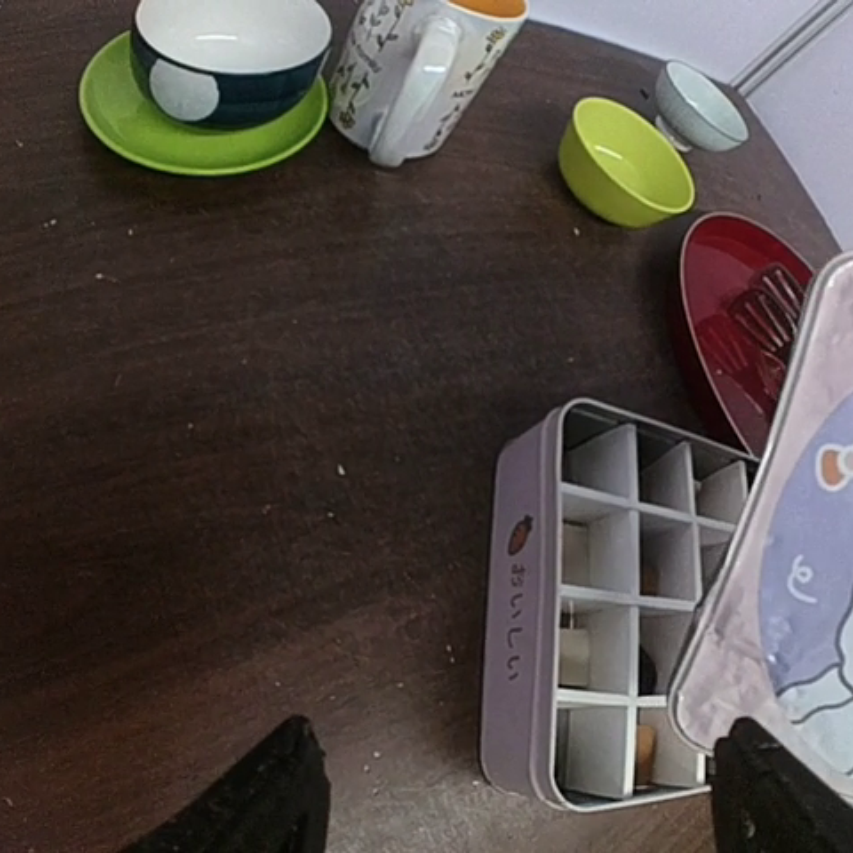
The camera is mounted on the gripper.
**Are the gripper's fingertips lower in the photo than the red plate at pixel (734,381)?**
Yes.

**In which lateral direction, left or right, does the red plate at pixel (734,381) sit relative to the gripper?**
Right.

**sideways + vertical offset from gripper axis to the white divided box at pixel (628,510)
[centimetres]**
Shift 4.9 cm right and 5.3 cm down.

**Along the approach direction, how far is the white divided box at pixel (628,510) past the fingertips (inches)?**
Roughly 6.7 in.

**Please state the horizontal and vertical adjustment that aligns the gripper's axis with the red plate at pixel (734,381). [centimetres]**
Shift 16.6 cm right and 5.0 cm down.

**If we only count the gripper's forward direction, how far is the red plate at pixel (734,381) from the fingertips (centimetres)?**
36.1 cm from the fingertips.

